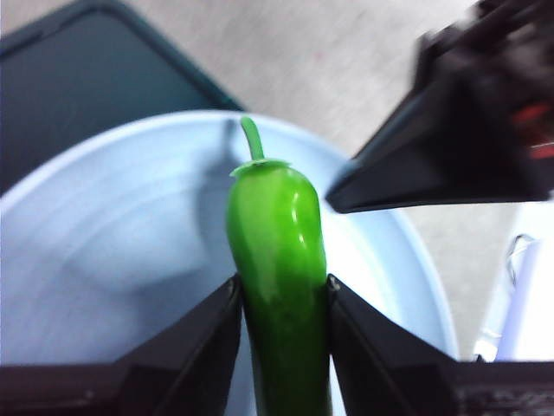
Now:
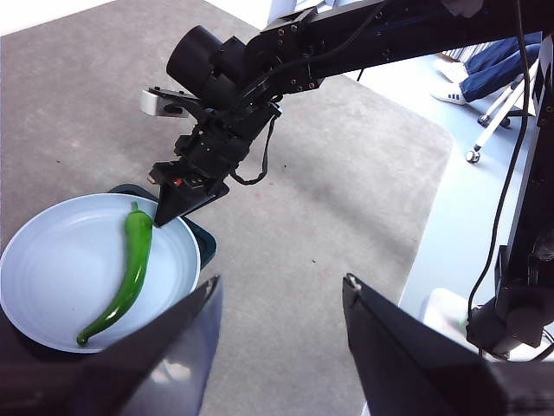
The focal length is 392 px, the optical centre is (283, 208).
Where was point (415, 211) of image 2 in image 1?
hidden
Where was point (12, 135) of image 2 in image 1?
out of view
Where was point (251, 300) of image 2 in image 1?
hidden
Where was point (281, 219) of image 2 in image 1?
[353, 101]
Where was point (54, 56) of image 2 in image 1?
out of view
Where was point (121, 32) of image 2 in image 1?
out of view
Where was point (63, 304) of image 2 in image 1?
out of view
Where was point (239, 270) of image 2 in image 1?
hidden
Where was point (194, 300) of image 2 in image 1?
on the gripper
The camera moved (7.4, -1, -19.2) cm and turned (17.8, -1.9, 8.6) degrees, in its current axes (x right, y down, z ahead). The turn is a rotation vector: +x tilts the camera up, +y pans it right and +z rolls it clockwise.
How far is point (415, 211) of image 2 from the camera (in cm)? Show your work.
In image 1: hidden, so can't triangulate
Depth by eye ≈ 65.9 cm
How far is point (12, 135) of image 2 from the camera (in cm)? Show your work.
In image 1: out of view, so can't triangulate
Depth by eye ≈ 54.4 cm
